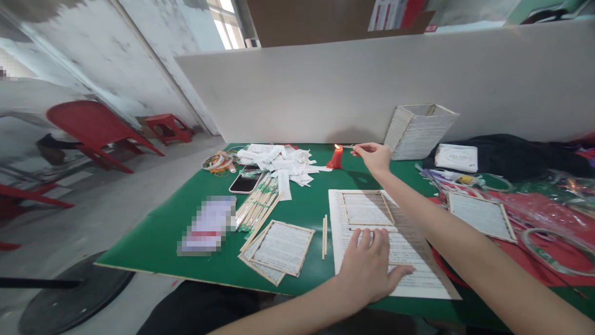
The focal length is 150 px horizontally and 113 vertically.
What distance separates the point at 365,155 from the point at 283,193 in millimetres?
260

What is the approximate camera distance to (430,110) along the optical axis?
0.480m

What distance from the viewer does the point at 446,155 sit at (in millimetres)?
466

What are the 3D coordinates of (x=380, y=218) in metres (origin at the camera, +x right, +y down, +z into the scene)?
(0.194, 0.159, 0.352)

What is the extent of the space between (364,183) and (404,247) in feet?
0.722

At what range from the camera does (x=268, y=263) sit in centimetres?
30.0

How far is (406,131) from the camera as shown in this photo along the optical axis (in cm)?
43.1

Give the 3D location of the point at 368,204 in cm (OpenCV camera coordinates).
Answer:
(18.1, 12.5, 38.7)

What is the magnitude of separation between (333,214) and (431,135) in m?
0.429

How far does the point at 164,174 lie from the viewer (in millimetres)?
1786

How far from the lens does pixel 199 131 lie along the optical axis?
277.6cm

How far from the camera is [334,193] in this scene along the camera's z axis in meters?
0.420

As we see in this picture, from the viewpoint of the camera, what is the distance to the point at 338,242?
0.319 m

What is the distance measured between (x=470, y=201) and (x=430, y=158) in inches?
8.25

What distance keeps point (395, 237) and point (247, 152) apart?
1.664 ft

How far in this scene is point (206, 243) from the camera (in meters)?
0.342

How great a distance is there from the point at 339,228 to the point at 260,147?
0.422 m

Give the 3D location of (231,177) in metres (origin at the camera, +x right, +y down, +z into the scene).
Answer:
(-0.219, 0.042, 0.534)
